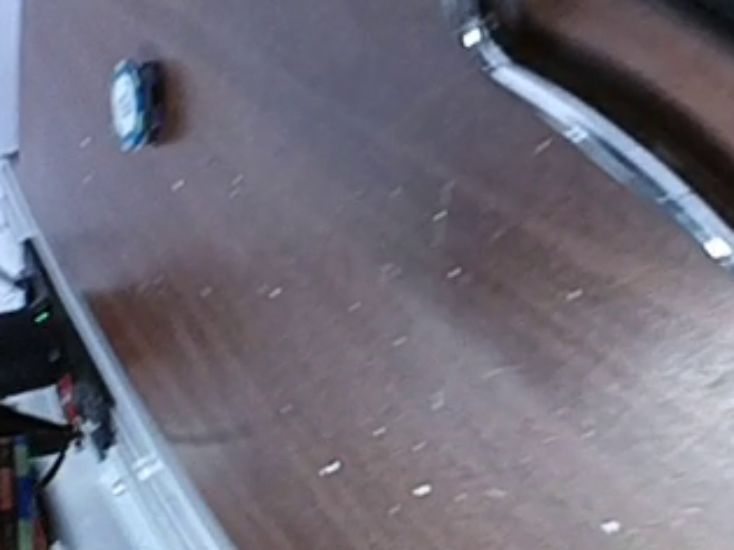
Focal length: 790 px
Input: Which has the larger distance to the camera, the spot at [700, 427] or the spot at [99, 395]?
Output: The spot at [99, 395]
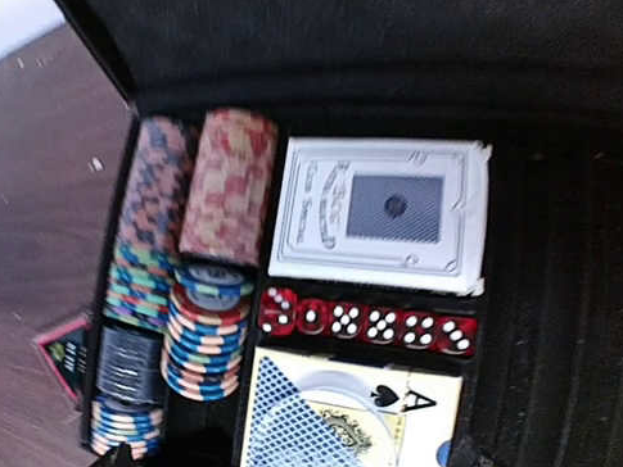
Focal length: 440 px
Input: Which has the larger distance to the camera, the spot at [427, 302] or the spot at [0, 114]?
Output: The spot at [0, 114]
